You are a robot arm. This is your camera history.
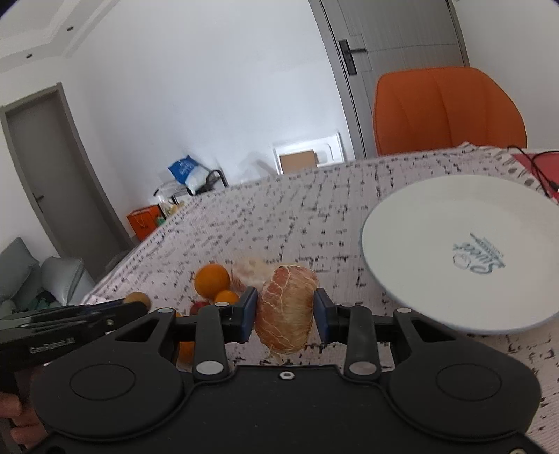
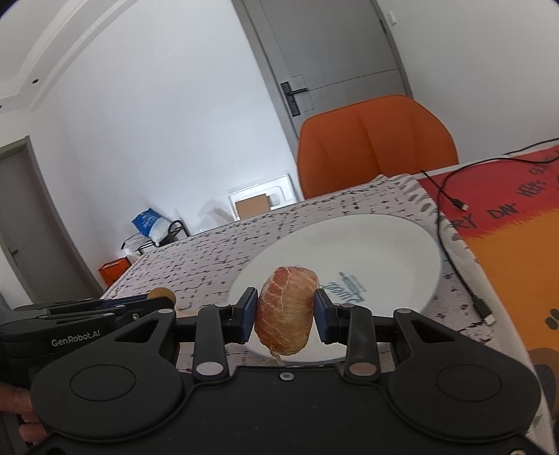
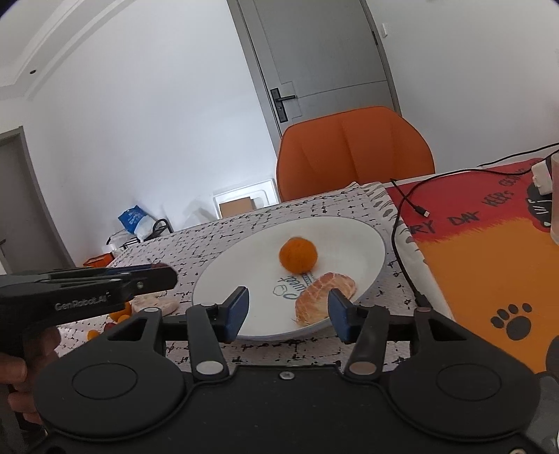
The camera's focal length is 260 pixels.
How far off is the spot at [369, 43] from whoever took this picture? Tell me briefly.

131.0 centimetres, roughly.

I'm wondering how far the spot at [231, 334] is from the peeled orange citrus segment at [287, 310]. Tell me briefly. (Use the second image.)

Around 3.4 centimetres, point to point.

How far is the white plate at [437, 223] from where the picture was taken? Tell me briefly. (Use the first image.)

About 23.3 centimetres from the camera.

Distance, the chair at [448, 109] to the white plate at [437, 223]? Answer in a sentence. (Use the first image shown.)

The distance is about 56.9 centimetres.

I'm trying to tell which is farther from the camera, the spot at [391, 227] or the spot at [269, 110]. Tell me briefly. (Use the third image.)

Probably the spot at [269, 110].

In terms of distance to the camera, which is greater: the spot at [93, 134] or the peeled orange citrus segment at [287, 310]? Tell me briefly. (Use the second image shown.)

The spot at [93, 134], I'd say.

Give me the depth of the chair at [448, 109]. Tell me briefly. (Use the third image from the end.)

57.6 centimetres or so.

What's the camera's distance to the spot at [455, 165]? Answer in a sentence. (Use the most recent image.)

The camera is 99.8 centimetres from the spot at [455, 165].

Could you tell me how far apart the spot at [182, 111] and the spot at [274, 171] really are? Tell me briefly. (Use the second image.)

Around 80.1 centimetres, point to point.

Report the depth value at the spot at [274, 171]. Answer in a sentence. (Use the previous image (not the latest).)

It's about 173.5 centimetres away.

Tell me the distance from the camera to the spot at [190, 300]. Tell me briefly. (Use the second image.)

Maybe 33.5 centimetres.

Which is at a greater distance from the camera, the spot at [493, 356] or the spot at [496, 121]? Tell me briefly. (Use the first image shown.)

the spot at [496, 121]

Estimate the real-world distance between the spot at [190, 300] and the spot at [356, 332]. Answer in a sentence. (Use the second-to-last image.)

I'd say 30.9 centimetres.

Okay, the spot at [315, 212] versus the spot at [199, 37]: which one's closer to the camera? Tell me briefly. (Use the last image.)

The spot at [315, 212], by the look of it.

